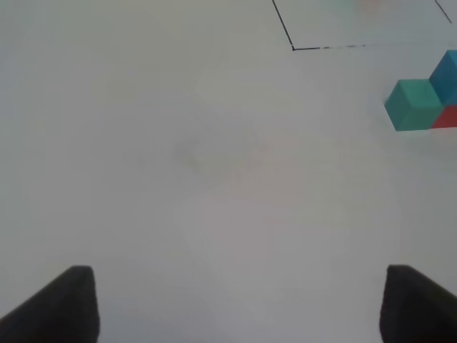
Does the teal-green cube at [415, 106] measure under 9 centimeters across? Write 1 for yes and 0 for no.
1
Give the horizontal direction the teal-green cube at [415, 106] has to move in to be centred in the image.
Left
Must the blue cube at [443, 78] go left or right to be in the horizontal centre of the picture?
Left
